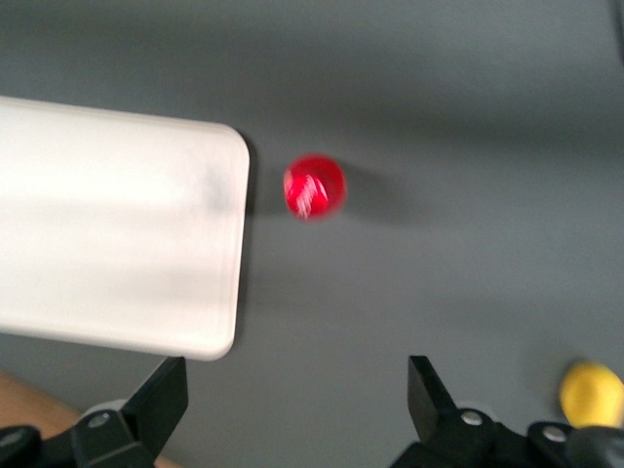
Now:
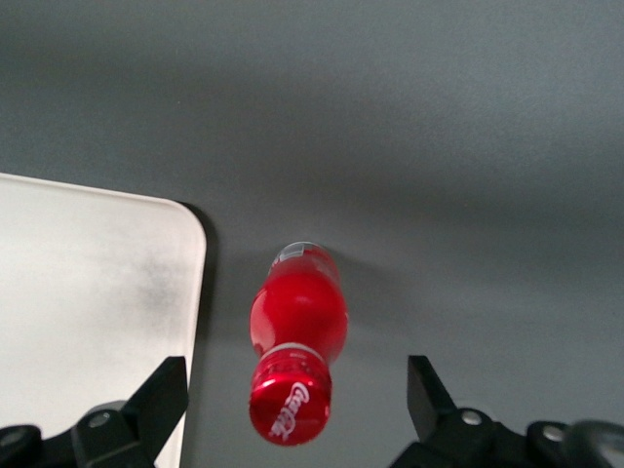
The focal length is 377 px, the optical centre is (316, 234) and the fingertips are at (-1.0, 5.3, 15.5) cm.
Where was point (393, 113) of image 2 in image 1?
[383, 55]
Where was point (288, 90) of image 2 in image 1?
[304, 42]
